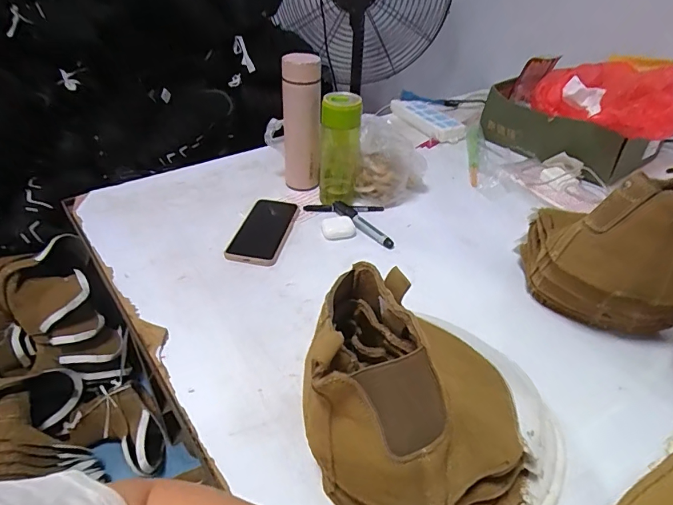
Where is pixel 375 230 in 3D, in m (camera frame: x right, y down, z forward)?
(0.065, -0.037, 0.719)

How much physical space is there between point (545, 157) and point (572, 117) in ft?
0.398

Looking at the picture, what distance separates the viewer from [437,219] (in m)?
0.773

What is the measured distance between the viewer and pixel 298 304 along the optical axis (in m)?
0.579

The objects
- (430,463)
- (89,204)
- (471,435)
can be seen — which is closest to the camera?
(430,463)

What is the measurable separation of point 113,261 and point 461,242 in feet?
1.800

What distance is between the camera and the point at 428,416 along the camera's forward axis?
0.284m

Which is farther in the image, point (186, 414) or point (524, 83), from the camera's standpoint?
point (524, 83)

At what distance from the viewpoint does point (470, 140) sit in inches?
41.73

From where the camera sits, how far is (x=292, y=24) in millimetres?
1458

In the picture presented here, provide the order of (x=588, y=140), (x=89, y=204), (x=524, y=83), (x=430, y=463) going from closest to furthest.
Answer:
(x=430, y=463)
(x=89, y=204)
(x=588, y=140)
(x=524, y=83)

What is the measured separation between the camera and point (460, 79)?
1.539m

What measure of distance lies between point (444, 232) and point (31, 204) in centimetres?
128.7

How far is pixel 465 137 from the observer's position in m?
1.077

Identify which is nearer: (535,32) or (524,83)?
(524,83)

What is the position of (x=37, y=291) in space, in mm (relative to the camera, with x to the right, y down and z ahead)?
(-818, 107, 1182)

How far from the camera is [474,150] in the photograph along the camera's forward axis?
39.42 inches

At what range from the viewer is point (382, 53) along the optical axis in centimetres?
145.2

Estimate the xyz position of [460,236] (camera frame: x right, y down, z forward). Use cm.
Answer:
(21.3, -2.7, 74.2)

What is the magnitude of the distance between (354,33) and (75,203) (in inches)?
41.62

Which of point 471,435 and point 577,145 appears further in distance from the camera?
point 577,145

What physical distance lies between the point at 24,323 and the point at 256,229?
2.765ft

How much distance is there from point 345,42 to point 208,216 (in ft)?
3.280
